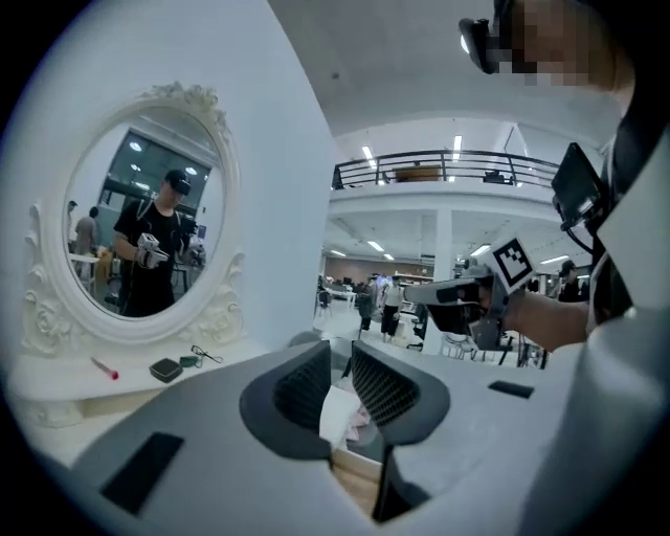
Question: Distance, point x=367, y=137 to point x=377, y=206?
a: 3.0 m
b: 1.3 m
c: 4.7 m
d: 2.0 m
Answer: a

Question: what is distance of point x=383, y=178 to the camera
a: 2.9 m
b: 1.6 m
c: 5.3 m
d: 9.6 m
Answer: a

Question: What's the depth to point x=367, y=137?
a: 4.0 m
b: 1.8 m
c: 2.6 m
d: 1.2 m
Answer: a

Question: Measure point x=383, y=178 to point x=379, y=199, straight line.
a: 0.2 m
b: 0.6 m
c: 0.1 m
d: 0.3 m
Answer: b

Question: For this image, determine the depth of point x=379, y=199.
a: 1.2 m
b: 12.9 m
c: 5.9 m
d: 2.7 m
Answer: d

